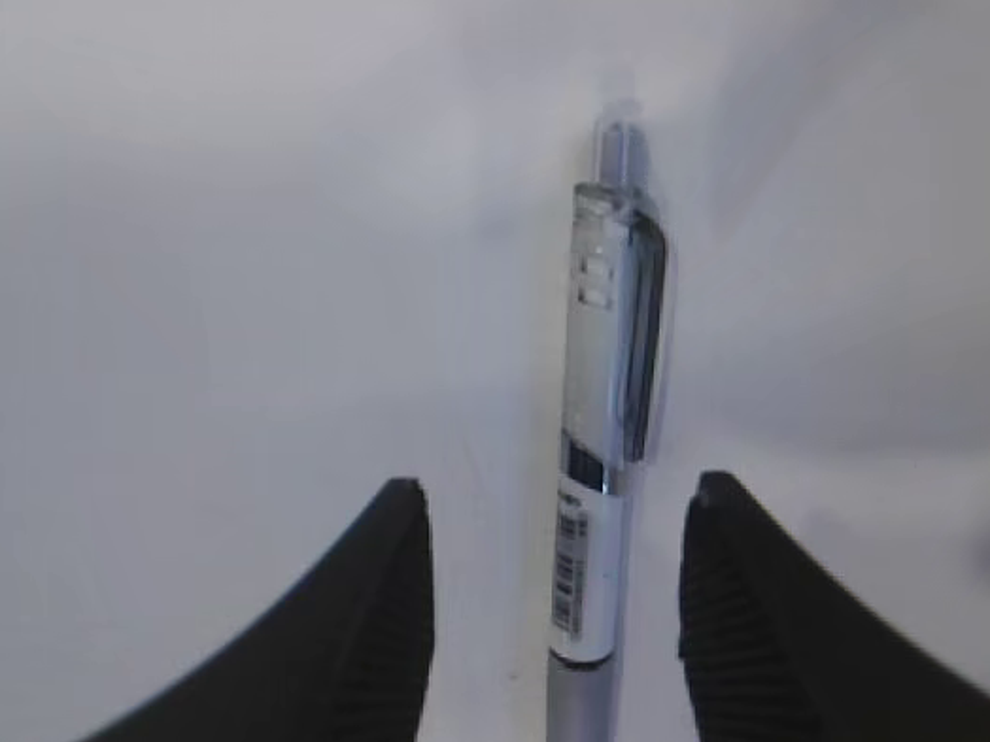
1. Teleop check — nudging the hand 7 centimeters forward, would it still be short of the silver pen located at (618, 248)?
Nope.
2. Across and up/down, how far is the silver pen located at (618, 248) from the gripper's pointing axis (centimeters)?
Right: 1.1 centimeters, up: 2.0 centimeters.
